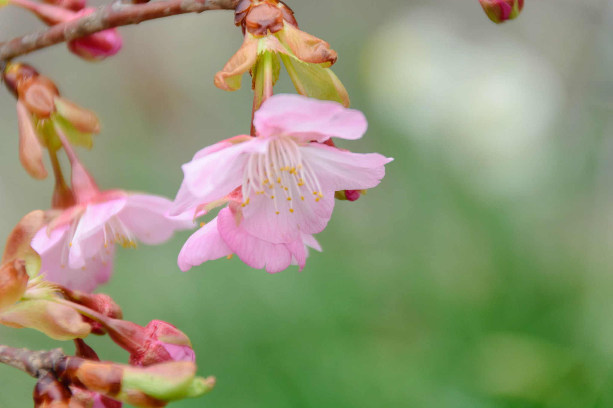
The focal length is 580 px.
(1) Please check if the flower bud at (x=149, y=340)'s width goes beyond 20 mm. (yes/no)
Solution: No
(2) Need to know how long the flower bud at (x=149, y=340) is before moving on. (in mm) A rough figure will do.
Solution: It's 15 mm long.
(3) how long the pink petal at (x=308, y=119) is? (in mm) A rough figure will do.
Solution: I'd put the pink petal at (x=308, y=119) at 14 mm.
